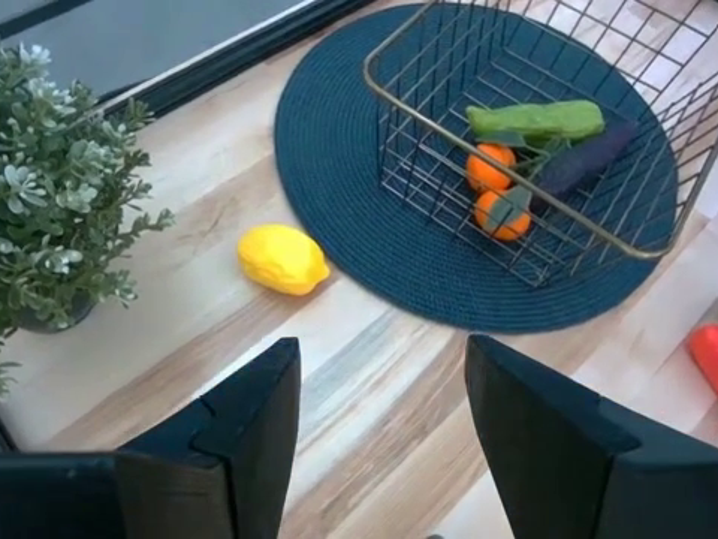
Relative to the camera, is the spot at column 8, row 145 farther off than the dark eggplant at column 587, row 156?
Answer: Nope
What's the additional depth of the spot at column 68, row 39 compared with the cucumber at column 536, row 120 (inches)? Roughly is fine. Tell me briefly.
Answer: Around 45 inches, I think.
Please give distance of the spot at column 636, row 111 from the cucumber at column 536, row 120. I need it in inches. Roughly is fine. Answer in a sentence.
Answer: It's about 6 inches.
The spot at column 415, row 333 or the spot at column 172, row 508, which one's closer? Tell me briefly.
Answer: The spot at column 172, row 508.
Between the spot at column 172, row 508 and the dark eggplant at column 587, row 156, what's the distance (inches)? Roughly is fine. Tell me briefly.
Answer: Just about 18 inches.
